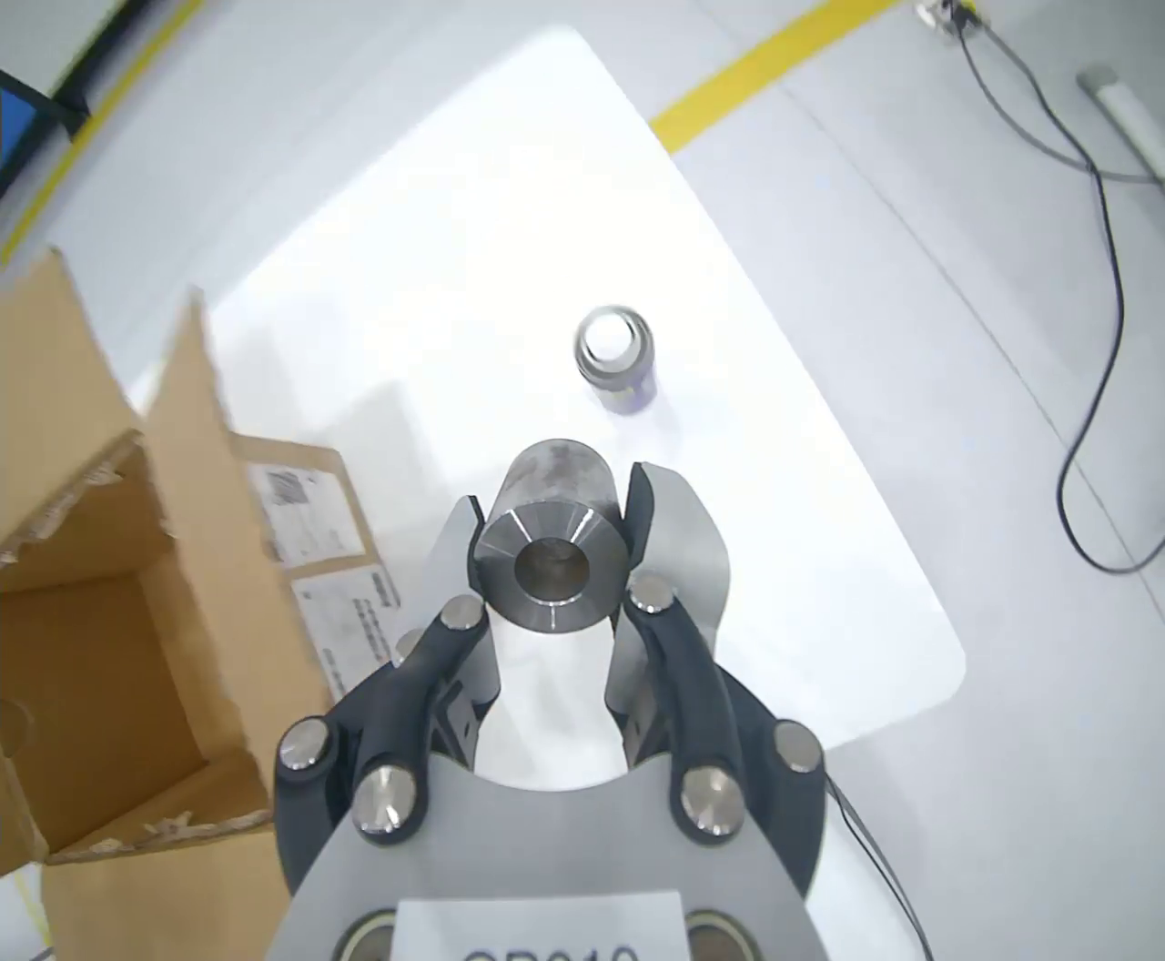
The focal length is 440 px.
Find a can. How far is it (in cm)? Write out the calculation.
Position in the image: (621, 365)
Edge pixels: (576, 361), (654, 357)
Span in pixels = √((654 - 576)² + (361 - 357)²) = 78 px
True span ≈ 4.3 cm
Depth = focal length × true span / span in pixels = 440 × 4.3 / 78 = 24.3 cm
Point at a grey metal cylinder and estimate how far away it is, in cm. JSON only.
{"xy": [552, 549], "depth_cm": 11.9}
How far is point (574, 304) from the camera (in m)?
0.346
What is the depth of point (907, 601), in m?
0.290
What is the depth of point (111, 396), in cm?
23.3
